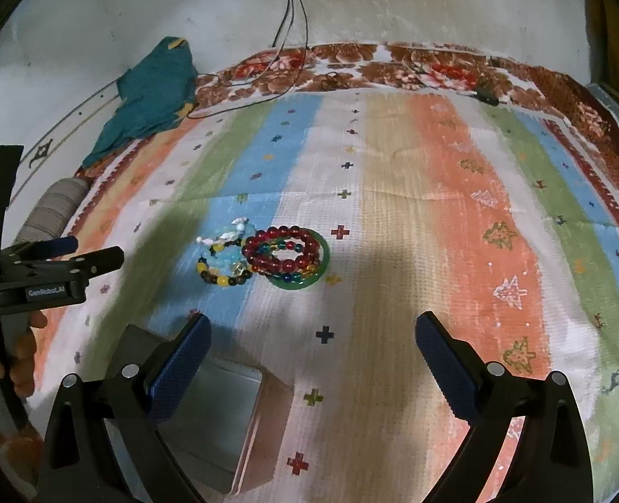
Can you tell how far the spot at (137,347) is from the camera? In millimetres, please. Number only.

163

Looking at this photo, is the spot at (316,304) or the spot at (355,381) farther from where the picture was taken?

spot at (316,304)

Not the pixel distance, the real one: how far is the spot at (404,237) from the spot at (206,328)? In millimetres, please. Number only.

217

